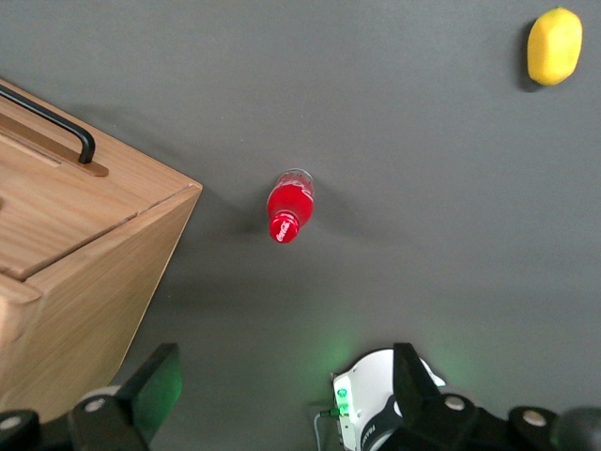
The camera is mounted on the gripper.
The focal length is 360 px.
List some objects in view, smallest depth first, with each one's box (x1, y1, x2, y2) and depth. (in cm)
wooden cabinet: [0, 81, 202, 421], 25.2 cm
red bottle: [267, 169, 315, 243], 37.3 cm
yellow lemon: [527, 8, 582, 86], 40.5 cm

